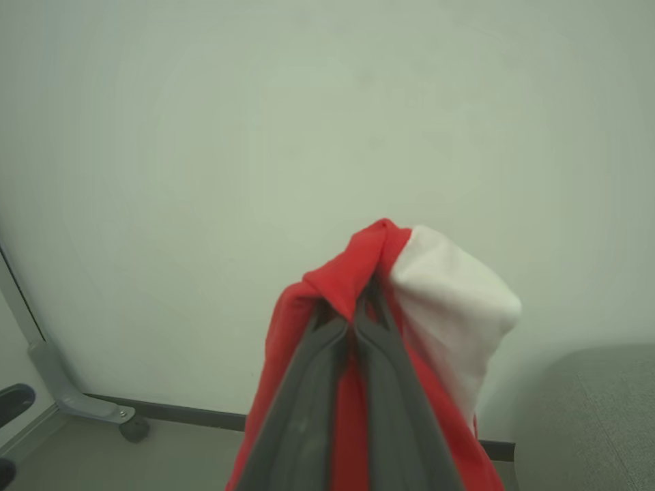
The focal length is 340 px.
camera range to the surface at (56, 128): 59.4 cm
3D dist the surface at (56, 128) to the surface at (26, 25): 14.8 cm
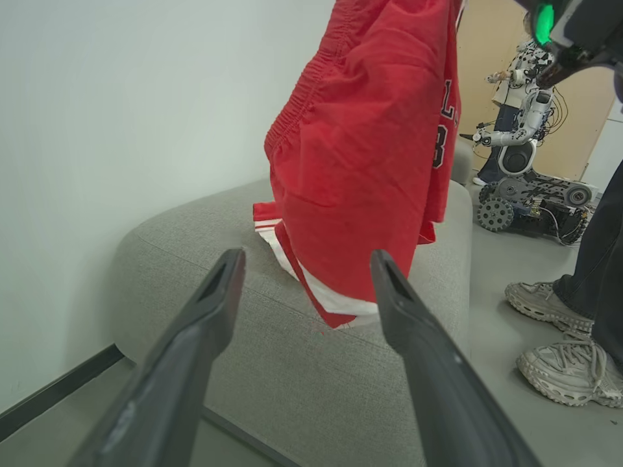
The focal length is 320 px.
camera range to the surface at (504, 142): 160.3 cm
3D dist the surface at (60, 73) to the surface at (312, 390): 50.7 cm
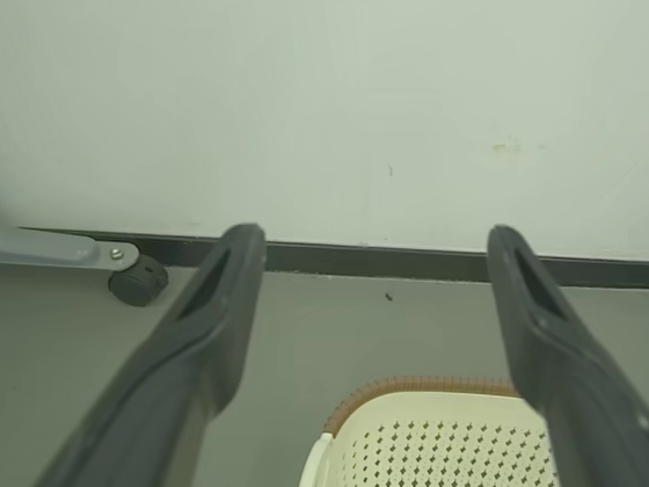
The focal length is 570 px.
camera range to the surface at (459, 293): 71.8 cm
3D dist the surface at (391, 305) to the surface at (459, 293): 9.3 cm
